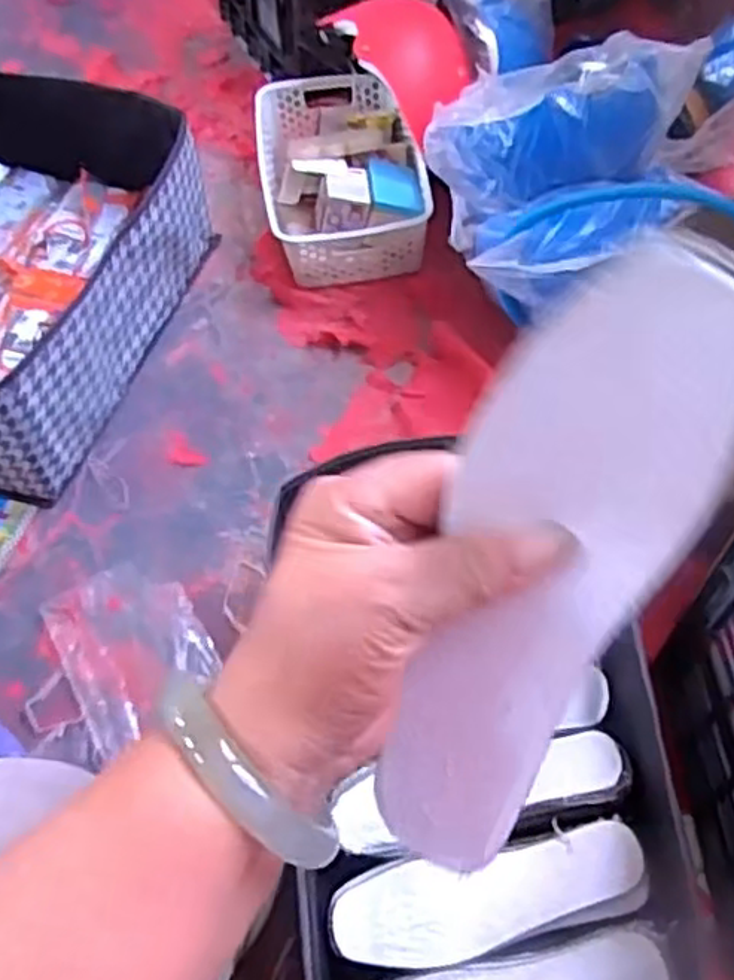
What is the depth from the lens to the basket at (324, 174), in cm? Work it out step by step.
Edge pixels: (344, 74), (343, 285)
True size parallel to the image plane ≈ 27.3 cm
Apparent size = √((344 − 343)² + (285 − 74)²) = 211 px
Focal length ≈ 890 px
Depth = focal length × true size ÷ apparent size = 890 × 27.3 ÷ 211 = 115.2 cm
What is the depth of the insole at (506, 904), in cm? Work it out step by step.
Edge pixels: (330, 932), (645, 870)
True size parallel to the image plane ≈ 23.1 cm
Apparent size = √((645 − 330)² + (932 − 870)²) = 321 px
Depth = focal length × true size ÷ apparent size = 890 × 23.1 ÷ 321 = 64.0 cm
